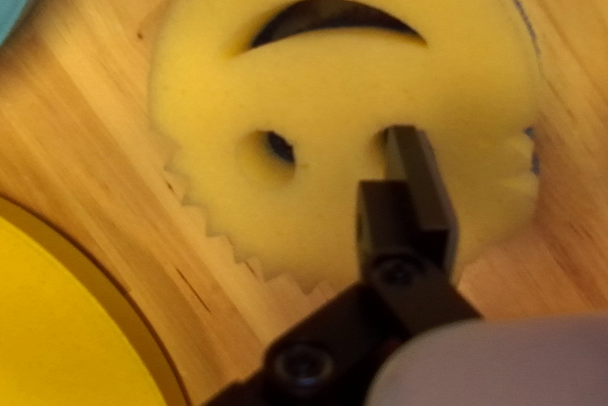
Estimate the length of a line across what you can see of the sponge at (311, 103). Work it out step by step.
Real size ≈ 9.9 cm
Opposite edges: (160, 130), (537, 64)
Size in the image = √((537 - 160)² + (130 - 64)²) = 383 px
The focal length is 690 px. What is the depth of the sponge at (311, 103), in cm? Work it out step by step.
Distance = focal length × real size / size in the image = 690 × 9.9 / 383 = 17.8 cm
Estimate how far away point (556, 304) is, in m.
0.207
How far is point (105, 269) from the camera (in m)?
0.267
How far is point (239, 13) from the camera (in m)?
0.173
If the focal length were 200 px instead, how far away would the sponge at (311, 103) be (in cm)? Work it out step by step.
Distance = focal length × real size / size in the image = 200 × 9.9 / 383 = 5.2 cm
